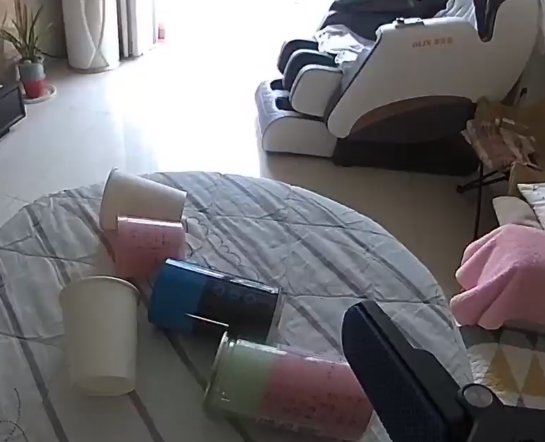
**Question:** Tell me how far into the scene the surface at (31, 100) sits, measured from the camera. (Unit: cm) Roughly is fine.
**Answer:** 208 cm

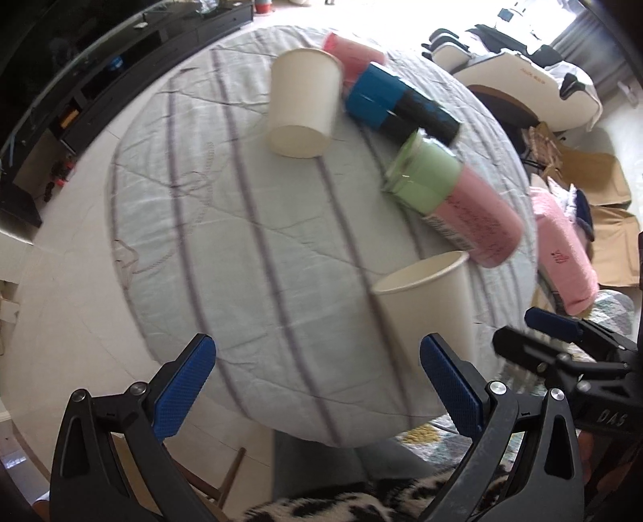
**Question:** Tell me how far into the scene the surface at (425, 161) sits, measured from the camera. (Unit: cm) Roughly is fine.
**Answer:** 16 cm

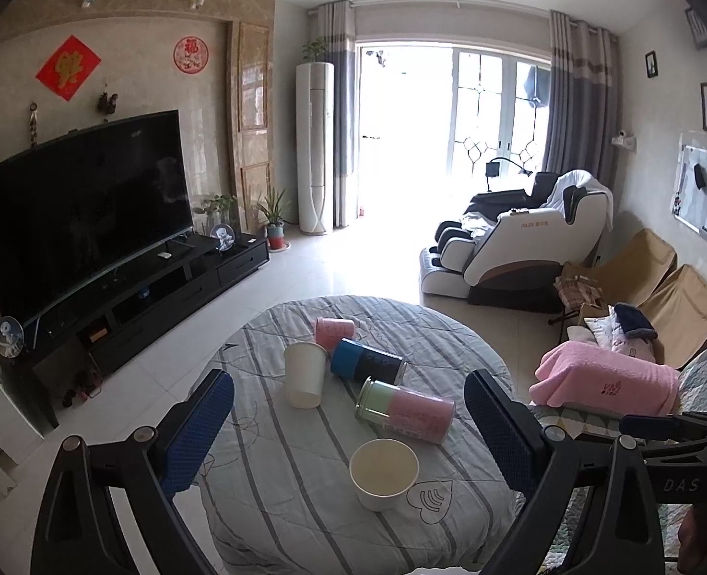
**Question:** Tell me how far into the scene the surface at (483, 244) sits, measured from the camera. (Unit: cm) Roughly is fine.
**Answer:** 166 cm

